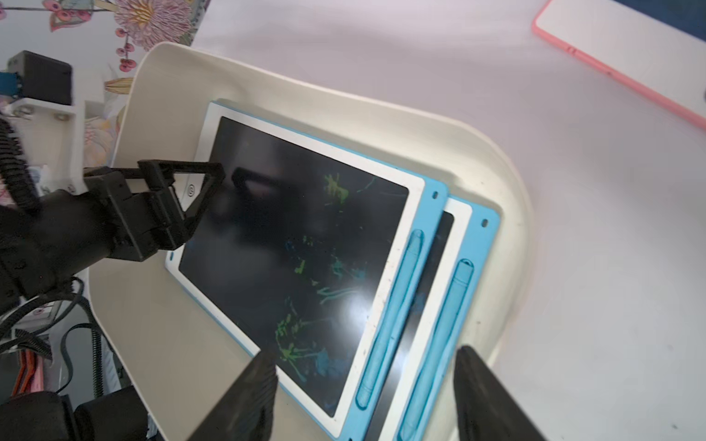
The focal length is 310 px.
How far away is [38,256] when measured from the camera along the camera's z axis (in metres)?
0.200

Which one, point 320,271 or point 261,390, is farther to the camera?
point 320,271

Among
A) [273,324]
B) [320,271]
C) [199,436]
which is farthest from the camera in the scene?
[273,324]

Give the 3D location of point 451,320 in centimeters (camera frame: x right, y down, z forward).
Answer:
(6.3, 5.8, 19.9)

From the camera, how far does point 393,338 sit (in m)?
0.217

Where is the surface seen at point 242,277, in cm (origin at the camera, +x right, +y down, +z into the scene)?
(-10.4, 4.9, 30.0)

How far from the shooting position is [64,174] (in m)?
0.229

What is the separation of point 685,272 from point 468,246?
99 millimetres

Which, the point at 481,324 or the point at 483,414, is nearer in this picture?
the point at 483,414

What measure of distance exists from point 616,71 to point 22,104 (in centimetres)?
36.1

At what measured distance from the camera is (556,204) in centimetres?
17.3

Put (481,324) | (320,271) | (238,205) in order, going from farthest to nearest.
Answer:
1. (238,205)
2. (320,271)
3. (481,324)

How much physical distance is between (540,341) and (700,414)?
0.065 m

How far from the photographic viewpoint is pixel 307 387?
258 millimetres

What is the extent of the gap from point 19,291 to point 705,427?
1.209ft

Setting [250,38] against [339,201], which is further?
[250,38]

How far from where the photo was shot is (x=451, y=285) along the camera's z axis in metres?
0.199

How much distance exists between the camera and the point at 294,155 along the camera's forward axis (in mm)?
264

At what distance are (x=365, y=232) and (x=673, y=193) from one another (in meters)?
0.171

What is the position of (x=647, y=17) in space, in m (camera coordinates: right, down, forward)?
(0.153, -0.098, 0.149)

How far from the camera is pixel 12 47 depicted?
13.46 inches

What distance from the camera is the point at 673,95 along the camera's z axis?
14.4 cm

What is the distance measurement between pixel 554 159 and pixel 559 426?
13.7 cm
